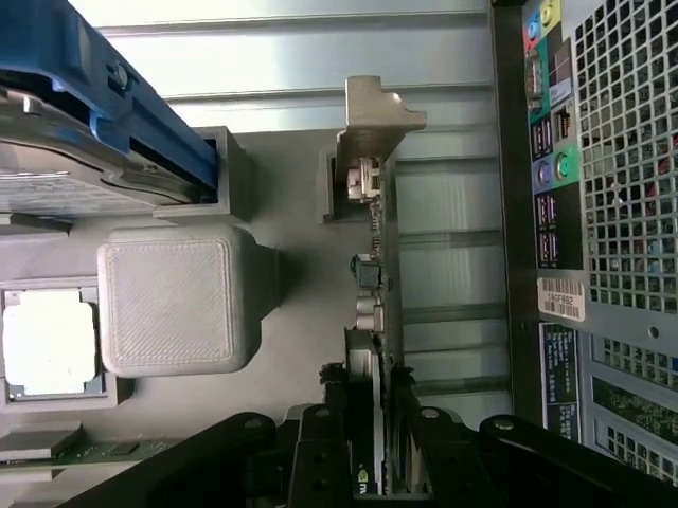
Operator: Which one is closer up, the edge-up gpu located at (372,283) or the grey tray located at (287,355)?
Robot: the edge-up gpu
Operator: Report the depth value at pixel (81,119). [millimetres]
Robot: approx. 85 mm
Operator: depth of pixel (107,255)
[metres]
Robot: approx. 0.076 m
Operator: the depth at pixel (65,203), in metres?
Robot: approx. 0.163 m
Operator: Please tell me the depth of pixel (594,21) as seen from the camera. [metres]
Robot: approx. 0.155 m
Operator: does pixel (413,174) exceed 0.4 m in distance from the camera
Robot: no
